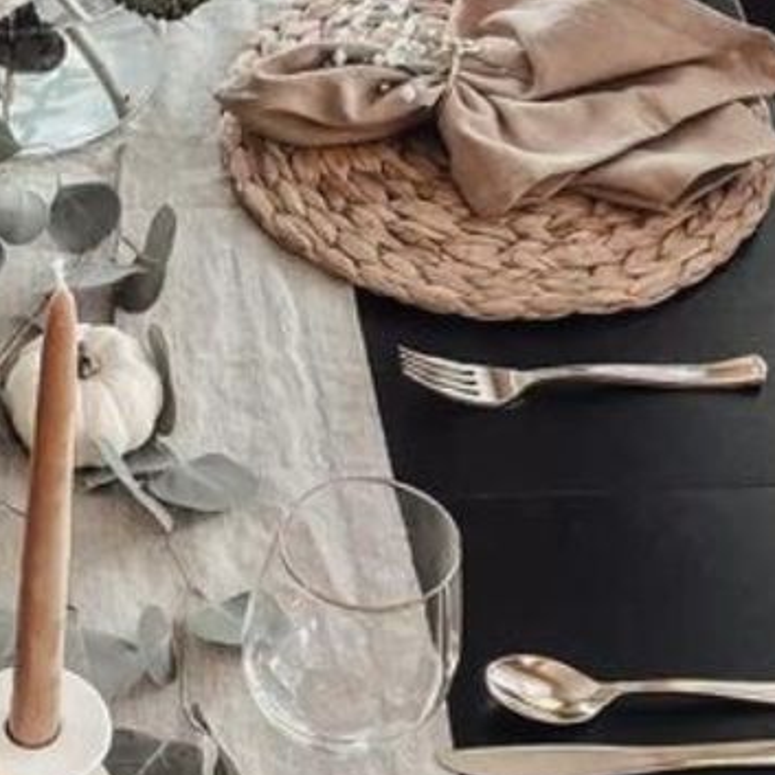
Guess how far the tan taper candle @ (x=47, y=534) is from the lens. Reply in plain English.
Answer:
The camera depth at the tan taper candle @ (x=47, y=534) is 5.3 ft.
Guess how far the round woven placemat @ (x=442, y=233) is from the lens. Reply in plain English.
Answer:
The camera depth at the round woven placemat @ (x=442, y=233) is 6.6 ft.
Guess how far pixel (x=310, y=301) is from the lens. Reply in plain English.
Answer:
The camera depth at pixel (x=310, y=301) is 6.7 ft.
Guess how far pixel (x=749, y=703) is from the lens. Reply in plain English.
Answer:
The camera depth at pixel (x=749, y=703) is 6.0 ft.
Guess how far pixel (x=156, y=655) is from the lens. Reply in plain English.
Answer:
The camera depth at pixel (x=156, y=655) is 6.0 ft.
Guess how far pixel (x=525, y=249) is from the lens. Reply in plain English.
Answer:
The camera depth at pixel (x=525, y=249) is 6.6 ft.
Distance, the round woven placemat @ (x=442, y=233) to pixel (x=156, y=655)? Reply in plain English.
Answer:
Measured point to point, the round woven placemat @ (x=442, y=233) and pixel (x=156, y=655) are 1.2 ft apart.
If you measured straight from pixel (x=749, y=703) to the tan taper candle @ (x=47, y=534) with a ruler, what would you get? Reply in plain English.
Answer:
The distance of pixel (x=749, y=703) from the tan taper candle @ (x=47, y=534) is about 1.4 ft.
